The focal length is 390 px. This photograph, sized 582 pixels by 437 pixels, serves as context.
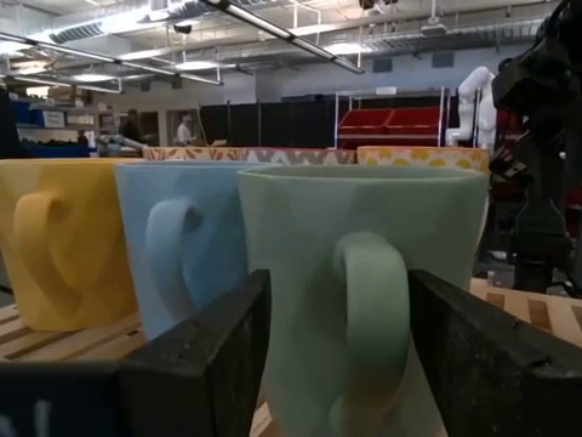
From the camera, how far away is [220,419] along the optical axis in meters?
0.063

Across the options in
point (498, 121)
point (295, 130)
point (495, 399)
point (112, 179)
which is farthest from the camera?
point (295, 130)

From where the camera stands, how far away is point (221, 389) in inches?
2.49

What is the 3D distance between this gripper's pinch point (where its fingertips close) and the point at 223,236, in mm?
86

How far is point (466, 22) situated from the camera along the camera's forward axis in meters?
4.477

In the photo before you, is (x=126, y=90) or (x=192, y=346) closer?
(x=192, y=346)

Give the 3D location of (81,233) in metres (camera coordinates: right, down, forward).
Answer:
(-0.113, 0.008, 0.217)

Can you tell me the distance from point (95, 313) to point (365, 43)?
541.0cm

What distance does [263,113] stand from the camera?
5.078 meters

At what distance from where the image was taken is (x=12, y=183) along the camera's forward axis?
208 mm

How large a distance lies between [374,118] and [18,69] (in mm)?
4702

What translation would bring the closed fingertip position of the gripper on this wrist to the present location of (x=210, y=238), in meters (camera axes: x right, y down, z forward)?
(-0.052, -0.011, 0.069)

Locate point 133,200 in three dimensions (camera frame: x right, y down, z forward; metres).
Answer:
(-0.072, -0.008, 0.183)

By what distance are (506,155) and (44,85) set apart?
6.279 metres

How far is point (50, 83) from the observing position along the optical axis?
17.646 ft

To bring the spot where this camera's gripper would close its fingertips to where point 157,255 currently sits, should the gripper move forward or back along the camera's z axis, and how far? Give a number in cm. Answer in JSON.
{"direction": "forward", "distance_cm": 4.7}

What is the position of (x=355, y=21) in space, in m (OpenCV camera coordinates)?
(0.799, -2.416, 4.777)

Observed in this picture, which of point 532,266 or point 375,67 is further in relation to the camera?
point 375,67

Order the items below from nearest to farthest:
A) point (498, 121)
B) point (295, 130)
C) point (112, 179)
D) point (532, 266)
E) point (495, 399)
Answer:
1. point (495, 399)
2. point (112, 179)
3. point (532, 266)
4. point (498, 121)
5. point (295, 130)

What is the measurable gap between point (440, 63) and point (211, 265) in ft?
18.019

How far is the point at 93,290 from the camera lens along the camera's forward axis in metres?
0.229

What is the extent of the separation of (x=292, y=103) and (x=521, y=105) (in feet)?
15.382

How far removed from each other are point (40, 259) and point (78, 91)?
6204 millimetres

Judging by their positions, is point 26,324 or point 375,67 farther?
point 375,67

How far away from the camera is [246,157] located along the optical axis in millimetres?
265

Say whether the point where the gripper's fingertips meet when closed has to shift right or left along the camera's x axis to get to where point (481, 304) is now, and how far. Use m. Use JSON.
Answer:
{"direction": "right", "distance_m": 0.025}

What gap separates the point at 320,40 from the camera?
5135mm
